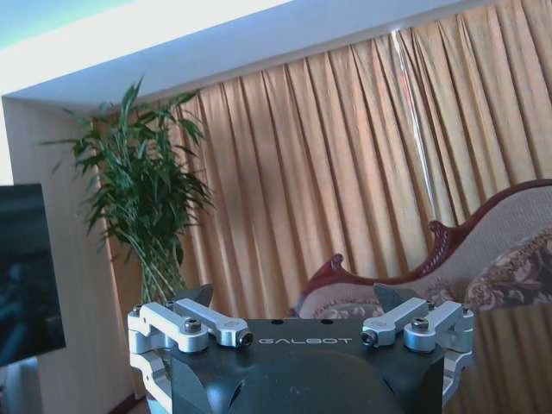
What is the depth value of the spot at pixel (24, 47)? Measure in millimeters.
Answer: 1989 millimeters
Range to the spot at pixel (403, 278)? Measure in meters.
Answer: 1.859 meters
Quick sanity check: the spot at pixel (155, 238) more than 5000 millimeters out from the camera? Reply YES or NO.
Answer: NO
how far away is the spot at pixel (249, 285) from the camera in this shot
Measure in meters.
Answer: 2.577 meters
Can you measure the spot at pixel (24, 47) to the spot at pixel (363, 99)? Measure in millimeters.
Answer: 2182 millimeters
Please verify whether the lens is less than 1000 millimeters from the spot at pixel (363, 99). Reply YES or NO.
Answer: NO
